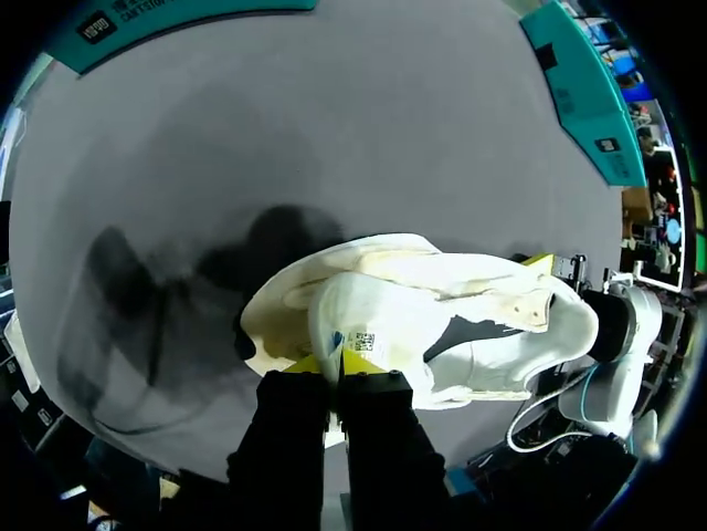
What's the distance from my viewpoint to the spot at pixel column 220, row 138?
Options: 3.6 in | 13.1 in | 5.6 in | 8.5 in
Answer:
5.6 in
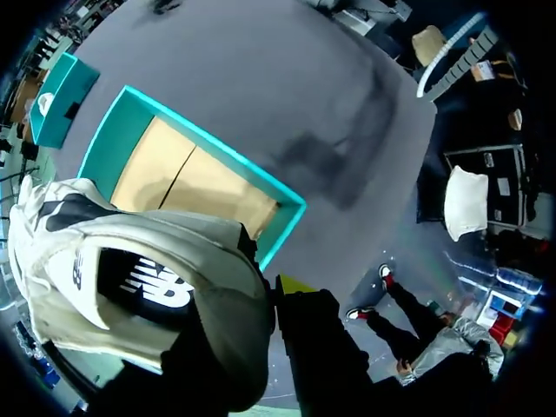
What's the distance from my viewpoint to the spot at pixel column 218, row 144?
Options: 8.5 in | 4.0 in | 39.1 in | 18.2 in
Answer:
8.5 in
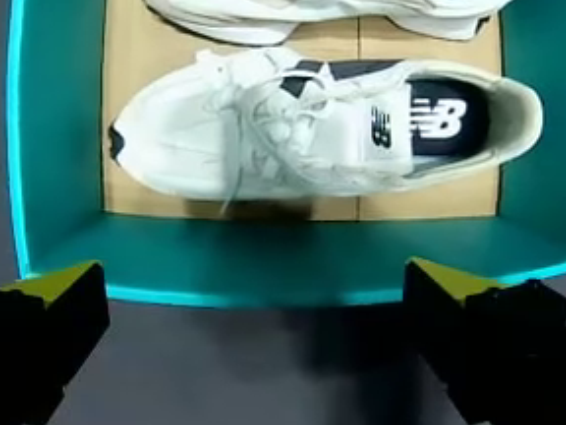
What's the distance from my viewpoint to the shoes at pixel column 187, row 134?
Options: 14.6 in | 10.0 in
Answer:
10.0 in
